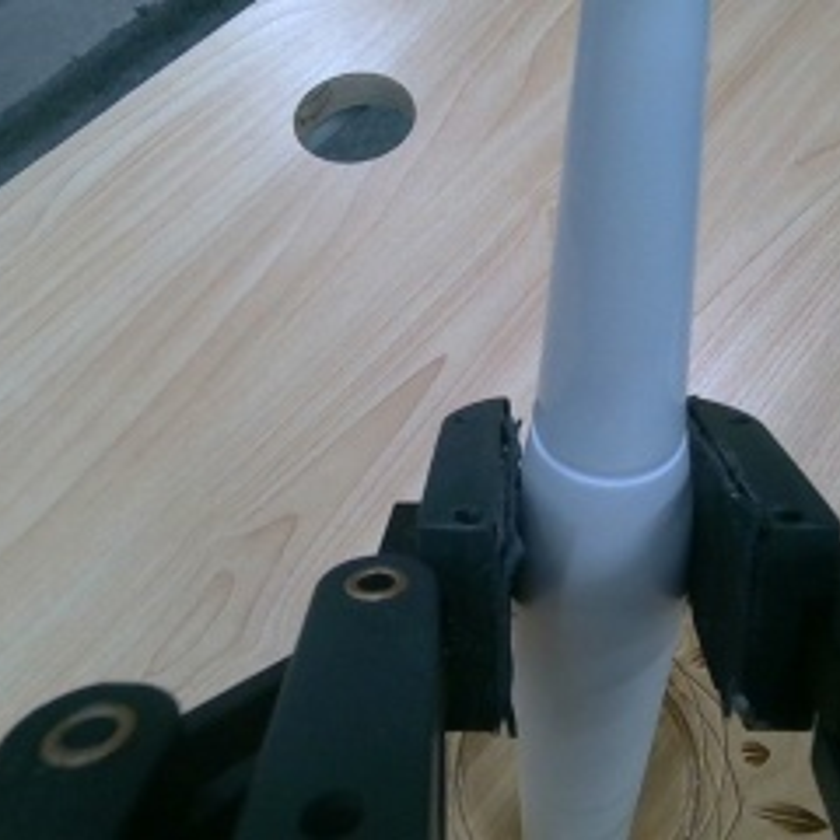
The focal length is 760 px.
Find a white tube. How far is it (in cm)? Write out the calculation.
Location: (607, 442)
Endpoints: (535, 414), (682, 423)
Size in the image = sqrt((682 - 535)**2 + (423 - 414)**2) = 147 px
Physical size ~ 1.7 cm
Depth = focal length * physical size / size in the image = 760 * 1.7 / 147 = 8.8 cm
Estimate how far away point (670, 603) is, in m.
0.101
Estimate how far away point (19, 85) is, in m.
1.113
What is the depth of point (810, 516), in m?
0.077
